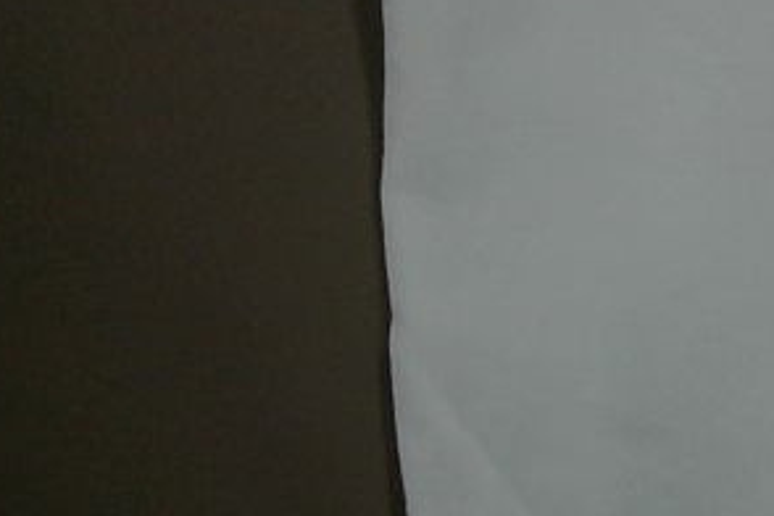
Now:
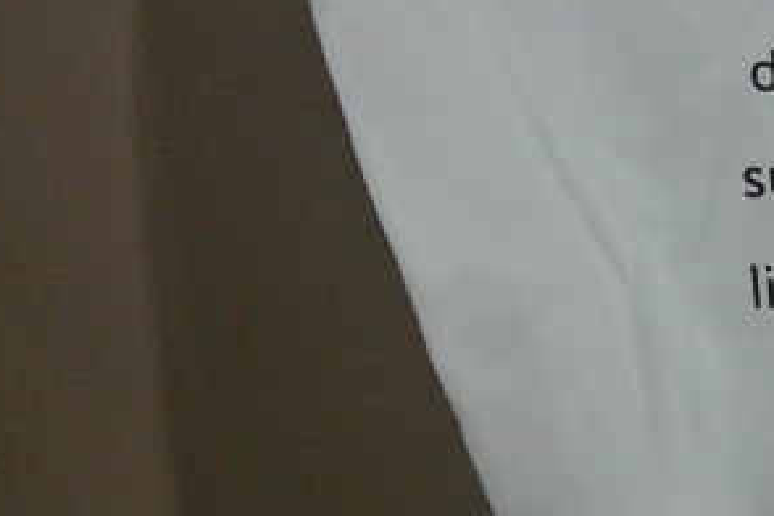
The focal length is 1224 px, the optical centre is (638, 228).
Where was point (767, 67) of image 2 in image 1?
out of view
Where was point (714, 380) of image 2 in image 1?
out of view
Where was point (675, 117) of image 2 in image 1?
out of view
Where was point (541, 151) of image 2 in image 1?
out of view
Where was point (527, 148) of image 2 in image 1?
out of view
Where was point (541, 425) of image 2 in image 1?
out of view
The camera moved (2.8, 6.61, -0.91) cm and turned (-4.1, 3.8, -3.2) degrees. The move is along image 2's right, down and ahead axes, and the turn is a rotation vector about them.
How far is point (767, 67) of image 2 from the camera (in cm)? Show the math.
Same point in image 1: out of view, so can't triangulate
Depth: about 25.1 cm
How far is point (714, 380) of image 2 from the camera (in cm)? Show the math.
Same point in image 1: out of view, so can't triangulate
Depth: about 23.2 cm
